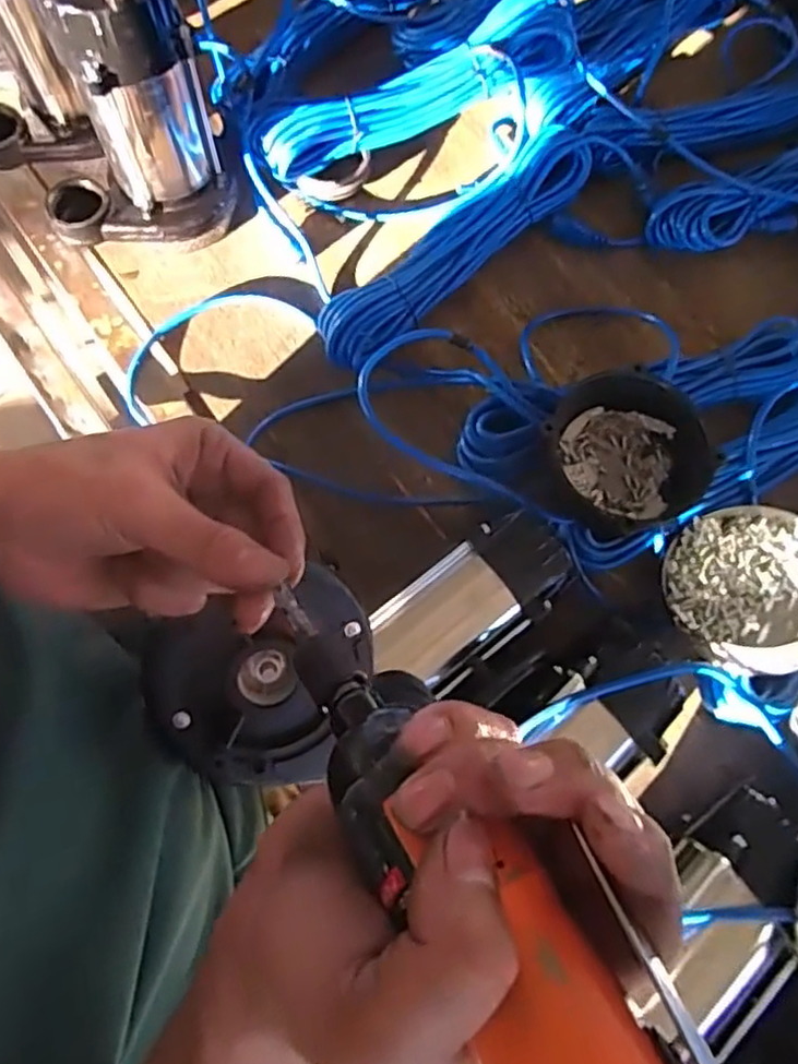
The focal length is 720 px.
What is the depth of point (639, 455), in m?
0.562
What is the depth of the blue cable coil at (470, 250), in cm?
70.4
